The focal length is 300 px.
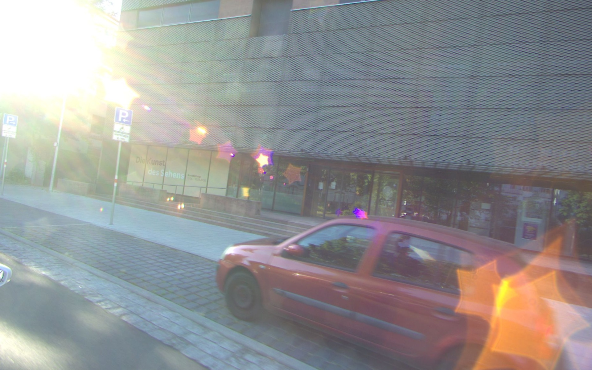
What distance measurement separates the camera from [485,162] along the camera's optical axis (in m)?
11.0

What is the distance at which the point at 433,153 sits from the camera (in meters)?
11.7

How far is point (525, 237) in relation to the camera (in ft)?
37.4

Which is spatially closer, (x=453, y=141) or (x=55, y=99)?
(x=453, y=141)

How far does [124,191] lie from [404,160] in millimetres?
13319

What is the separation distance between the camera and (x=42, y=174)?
59.6ft

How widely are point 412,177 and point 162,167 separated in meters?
17.1

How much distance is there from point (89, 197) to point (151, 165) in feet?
12.6

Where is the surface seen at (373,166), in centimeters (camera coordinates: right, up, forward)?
(333, 111, 1329)

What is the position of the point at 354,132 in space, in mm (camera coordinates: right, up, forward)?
(2415, 2485, 12937)

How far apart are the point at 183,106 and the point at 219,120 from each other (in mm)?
2590

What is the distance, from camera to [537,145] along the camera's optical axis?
10444mm

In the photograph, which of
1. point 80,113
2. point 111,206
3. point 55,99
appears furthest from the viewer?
point 80,113

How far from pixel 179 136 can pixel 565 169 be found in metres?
16.7

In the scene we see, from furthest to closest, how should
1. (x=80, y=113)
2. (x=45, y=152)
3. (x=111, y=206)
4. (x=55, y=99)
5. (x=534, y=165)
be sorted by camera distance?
(x=80, y=113)
(x=45, y=152)
(x=55, y=99)
(x=111, y=206)
(x=534, y=165)

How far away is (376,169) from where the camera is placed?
490 inches

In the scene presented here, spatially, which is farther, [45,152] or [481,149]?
[45,152]

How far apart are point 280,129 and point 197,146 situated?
14.1 ft

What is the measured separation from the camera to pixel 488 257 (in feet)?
8.28

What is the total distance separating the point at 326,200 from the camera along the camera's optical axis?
46.3ft

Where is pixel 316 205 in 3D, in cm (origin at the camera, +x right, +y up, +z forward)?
(98, -57, 1528)

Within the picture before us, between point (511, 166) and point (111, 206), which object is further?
point (111, 206)

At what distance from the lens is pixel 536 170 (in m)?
9.36
